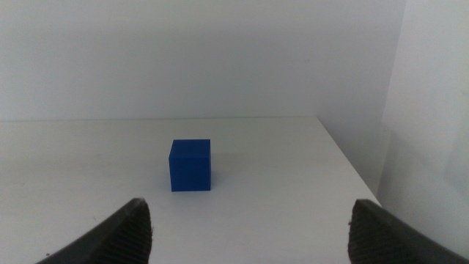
How far are the gripper fingertips from the blue cube?
(A) 11.7 in
(B) 21.9 in
-> A
